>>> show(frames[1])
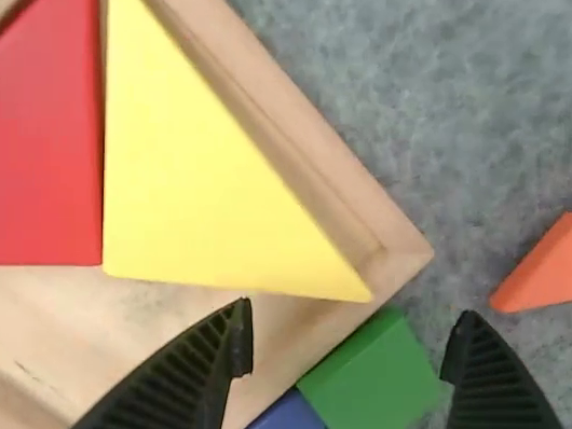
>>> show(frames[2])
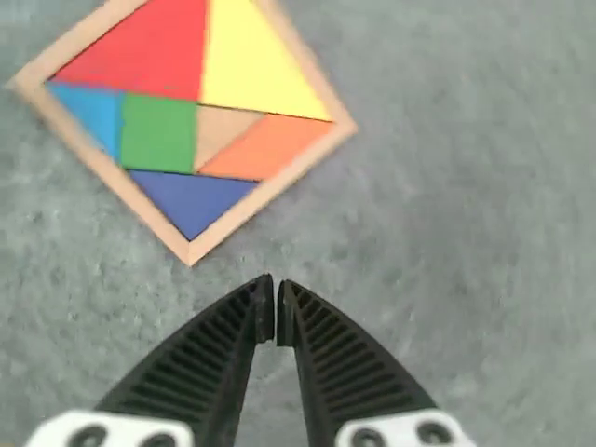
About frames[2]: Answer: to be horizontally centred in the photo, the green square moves right.
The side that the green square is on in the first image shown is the right.
